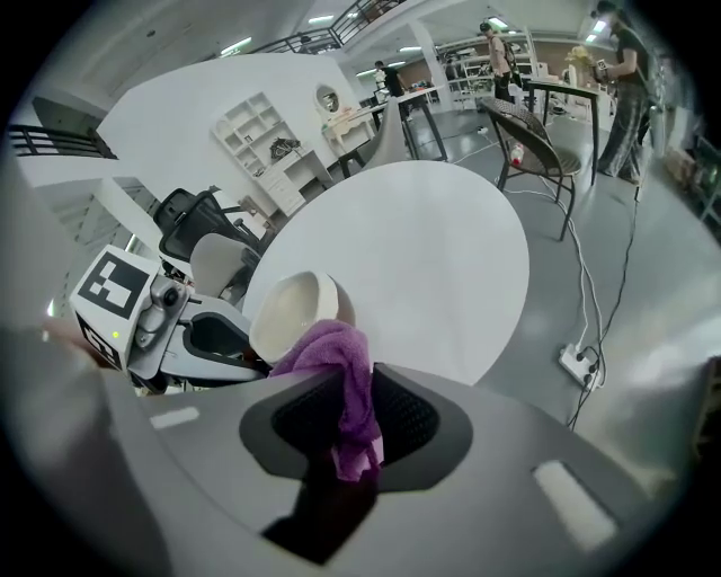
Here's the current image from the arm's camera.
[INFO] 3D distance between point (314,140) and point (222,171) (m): 1.7
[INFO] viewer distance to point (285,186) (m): 2.3
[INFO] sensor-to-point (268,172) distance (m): 2.1
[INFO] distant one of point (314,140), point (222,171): point (314,140)
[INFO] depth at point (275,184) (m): 2.2
